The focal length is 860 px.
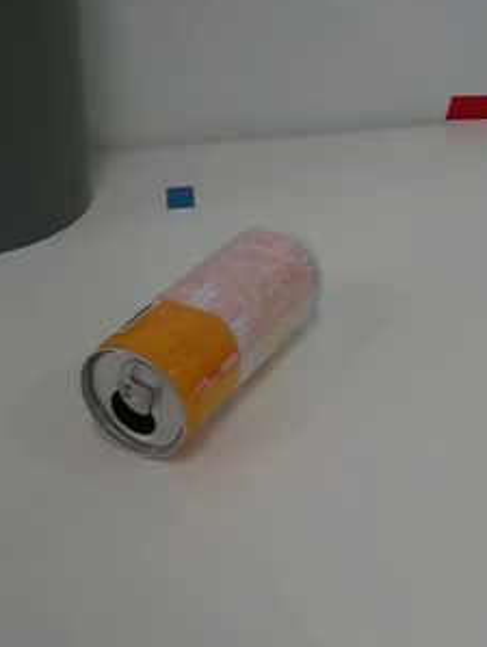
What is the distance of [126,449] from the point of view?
1.182ft

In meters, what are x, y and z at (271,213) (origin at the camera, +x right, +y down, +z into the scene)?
(0.018, -0.070, 0.571)

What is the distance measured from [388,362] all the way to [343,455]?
0.075m

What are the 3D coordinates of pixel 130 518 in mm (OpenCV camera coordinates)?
(-44, 76, 324)

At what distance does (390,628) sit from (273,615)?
0.039 m

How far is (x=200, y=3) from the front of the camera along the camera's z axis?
0.645 meters

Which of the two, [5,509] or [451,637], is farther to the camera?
[5,509]

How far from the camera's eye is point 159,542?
1.020ft

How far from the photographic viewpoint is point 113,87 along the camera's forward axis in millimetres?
667

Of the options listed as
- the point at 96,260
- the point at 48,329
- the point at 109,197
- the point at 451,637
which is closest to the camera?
the point at 451,637

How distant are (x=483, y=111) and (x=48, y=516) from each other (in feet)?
1.718

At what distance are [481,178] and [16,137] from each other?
0.312 metres

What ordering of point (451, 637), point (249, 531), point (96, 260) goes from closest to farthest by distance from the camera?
point (451, 637), point (249, 531), point (96, 260)

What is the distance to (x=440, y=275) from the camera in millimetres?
489

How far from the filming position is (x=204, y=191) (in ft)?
1.998

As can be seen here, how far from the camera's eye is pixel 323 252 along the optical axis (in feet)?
1.707

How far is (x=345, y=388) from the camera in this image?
1.298 feet

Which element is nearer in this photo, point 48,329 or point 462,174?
point 48,329

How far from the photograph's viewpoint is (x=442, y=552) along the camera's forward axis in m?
0.302

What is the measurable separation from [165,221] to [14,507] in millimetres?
276

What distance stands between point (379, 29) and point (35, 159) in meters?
0.290

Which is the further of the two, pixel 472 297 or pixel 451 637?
pixel 472 297

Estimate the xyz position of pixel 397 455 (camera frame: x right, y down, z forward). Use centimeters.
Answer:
(6.4, 5.5, 35.2)
